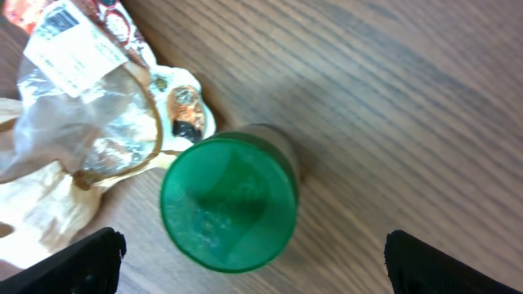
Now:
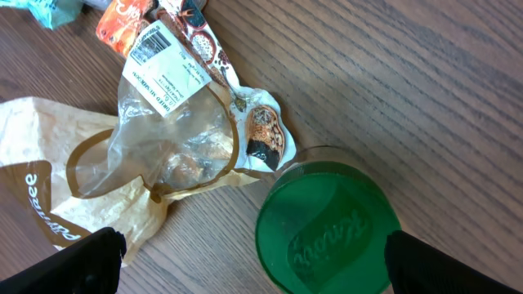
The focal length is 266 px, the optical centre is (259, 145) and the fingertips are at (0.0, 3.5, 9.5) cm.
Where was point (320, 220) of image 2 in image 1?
[219, 185]
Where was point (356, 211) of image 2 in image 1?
[252, 174]
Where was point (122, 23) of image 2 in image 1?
[32, 3]
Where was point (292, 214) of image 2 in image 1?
[193, 181]
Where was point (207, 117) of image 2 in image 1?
[127, 98]
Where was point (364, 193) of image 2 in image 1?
[259, 157]
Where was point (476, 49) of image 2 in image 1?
[383, 25]
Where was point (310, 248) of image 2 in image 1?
[212, 214]
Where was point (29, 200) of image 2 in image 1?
out of view
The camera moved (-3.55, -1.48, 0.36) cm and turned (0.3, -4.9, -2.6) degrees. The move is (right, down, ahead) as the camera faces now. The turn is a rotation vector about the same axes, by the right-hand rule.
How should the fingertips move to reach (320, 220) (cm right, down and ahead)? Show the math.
Same point in image 1: (219, 185)
Lens distortion: small
With the camera's turn undone = (219, 185) rotated by (-0.3, 4.9, 2.6) degrees = (240, 185)
Shift in x = 240 - 320 = -80 px
Pixels from centre = 240 - 259 = -19 px
Depth = (focal length * move right - pixels from centre * move ahead) / shift = (266 * (-3.55) - (-19) * 0.36) / (-80) = (-944.3 - (-6.84)) / (-80) = -937.46 / (-80) = 11.7 cm
Right of the camera = (x - centre x) * depth / focal length = (320 - 259) * 11.7 / 266 = 2.7 cm
Down from the camera = (y - centre y) * depth / focal length = (220 - 145) * 11.7 / 266 = 3.3 cm
From the fingertips = (right, down, depth) - fingertips = (2.7, 3.3, 11.7) - (0.0, 3.5, 9.5) = (2.7, -0.2, 2.2) cm
If I closed now, would that point be between the fingertips? no
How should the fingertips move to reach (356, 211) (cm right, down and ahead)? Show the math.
Same point in image 1: (252, 174)
Lens distortion: small
With the camera's turn undone = (252, 174) rotated by (-0.3, 4.9, 2.6) degrees = (273, 176)
Shift in x = 273 - 356 = -83 px
Pixels from centre = 273 - 259 = 14 px
Depth = (focal length * move right - pixels from centre * move ahead) / shift = (266 * (-3.55) - 14 * 0.36) / (-83) = (-944.3 - 5.04) / (-83) = -949.34 / (-83) = 11.4 cm
Right of the camera = (x - centre x) * depth / focal length = (356 - 259) * 11.4 / 266 = 4.2 cm
Down from the camera = (y - centre y) * depth / focal length = (211 - 145) * 11.4 / 266 = 2.8 cm
From the fingertips = (right, down, depth) - fingertips = (4.2, 2.8, 11.4) - (0.0, 3.5, 9.5) = (4.2, -0.7, 1.9) cm
If I closed now, would that point be between the fingertips? no
